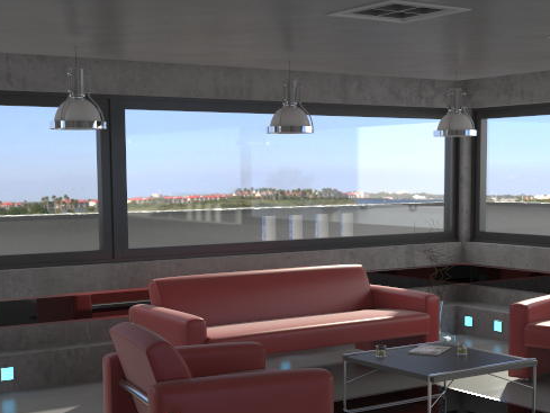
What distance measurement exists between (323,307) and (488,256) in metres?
2.69

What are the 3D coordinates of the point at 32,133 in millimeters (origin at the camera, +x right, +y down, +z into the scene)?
(-2082, -620, 8662)

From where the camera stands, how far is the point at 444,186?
1131cm

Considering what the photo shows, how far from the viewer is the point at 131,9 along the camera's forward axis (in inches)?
215

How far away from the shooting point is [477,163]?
11278mm

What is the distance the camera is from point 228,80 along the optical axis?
9.55 metres

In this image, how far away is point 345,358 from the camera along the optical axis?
7.26m

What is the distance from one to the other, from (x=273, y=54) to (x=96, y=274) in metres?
2.66

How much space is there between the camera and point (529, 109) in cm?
1063

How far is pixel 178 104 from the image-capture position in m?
9.36

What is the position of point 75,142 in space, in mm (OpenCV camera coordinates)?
(-1752, -558, 8882)

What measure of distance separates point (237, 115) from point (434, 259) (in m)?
2.43

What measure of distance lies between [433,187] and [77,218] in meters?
4.25

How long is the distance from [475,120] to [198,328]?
5.04 m

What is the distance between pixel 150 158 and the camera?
9278mm

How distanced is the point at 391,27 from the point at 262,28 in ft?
2.59

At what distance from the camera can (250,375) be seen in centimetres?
536

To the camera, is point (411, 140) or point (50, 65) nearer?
point (50, 65)

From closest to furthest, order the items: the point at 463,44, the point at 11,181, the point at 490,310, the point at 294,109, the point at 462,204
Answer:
the point at 463,44 < the point at 294,109 < the point at 11,181 < the point at 490,310 < the point at 462,204

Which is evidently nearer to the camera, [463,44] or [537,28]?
[537,28]

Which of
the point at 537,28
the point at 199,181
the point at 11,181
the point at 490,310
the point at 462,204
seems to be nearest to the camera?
the point at 537,28

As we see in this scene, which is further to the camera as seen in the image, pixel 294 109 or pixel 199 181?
pixel 199 181

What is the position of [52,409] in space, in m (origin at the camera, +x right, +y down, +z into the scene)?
(-1.69, 1.53, 7.48)
